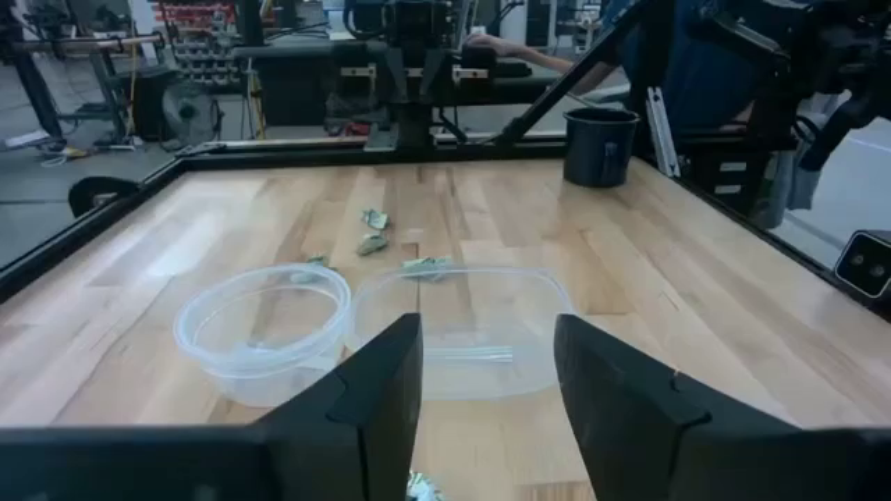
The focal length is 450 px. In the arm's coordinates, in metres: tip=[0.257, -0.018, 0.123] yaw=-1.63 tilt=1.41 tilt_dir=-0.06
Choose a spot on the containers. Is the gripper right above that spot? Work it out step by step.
Containers: pixel (481, 373)
Spot straight below the gripper: below the picture
Gap right in the picture ≈ 0.013 m
Gap up in the picture ≈ 0.174 m
Picture right, in the arm's axes = (cos(yaw), sin(yaw)) = (cos(-1.63), sin(-1.63)) = (-0.059, -0.998)
Picture up, in the arm's axes = (-sin(yaw), cos(yaw)) = (0.998, -0.059)
Move = gap right × picture right + gap up × picture up = 0.013 × (-0.059, -0.998) + 0.174 × (0.998, -0.059) = (0.173, -0.023) m
Target = tip + move = (0.257, -0.018) + (0.173, -0.023) = (0.430, -0.041) m
Distance to move = √(0.173² + (-0.023)²) = 0.175 m
Lined up (within 0.02 m)? 0.175 ≥ 0.02, so no
